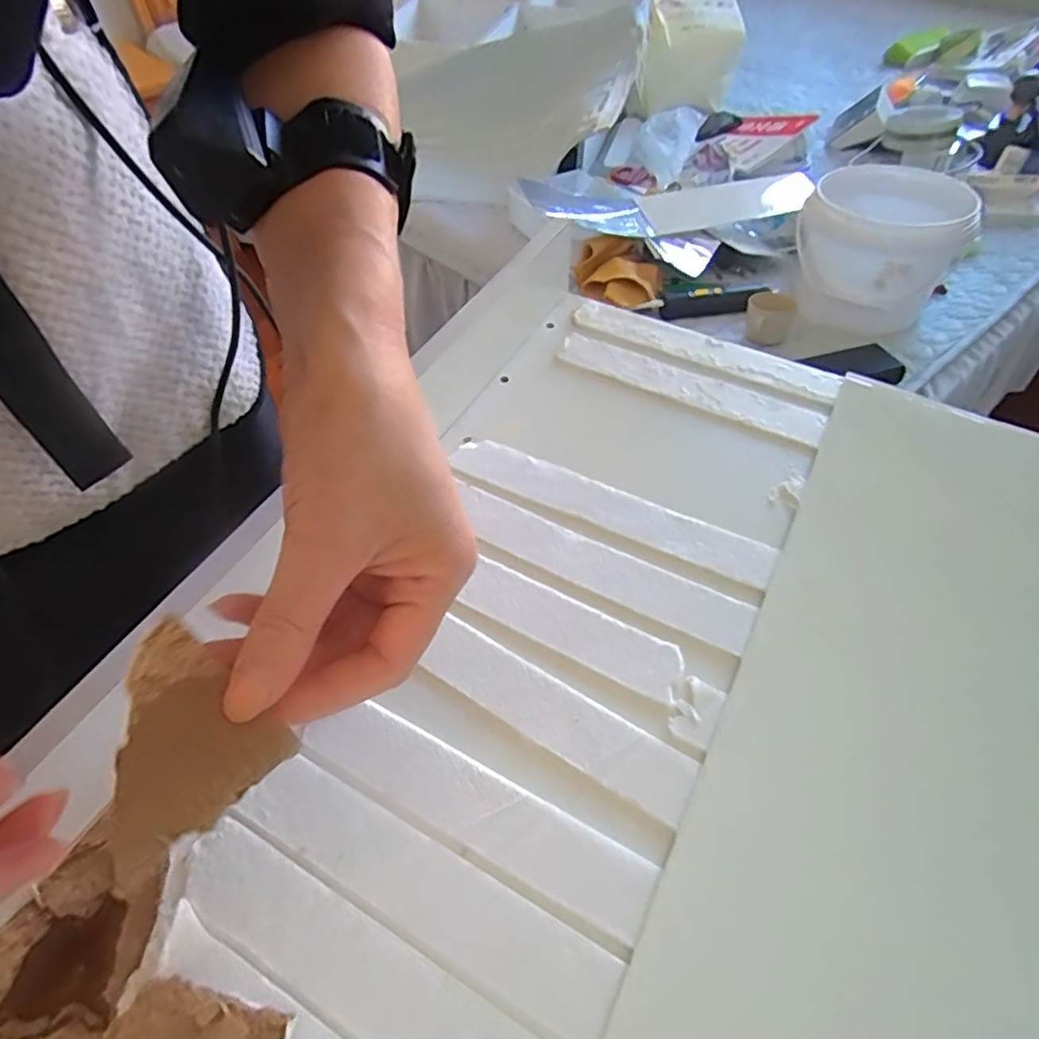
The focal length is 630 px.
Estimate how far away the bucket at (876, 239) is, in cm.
88.2
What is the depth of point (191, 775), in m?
0.179
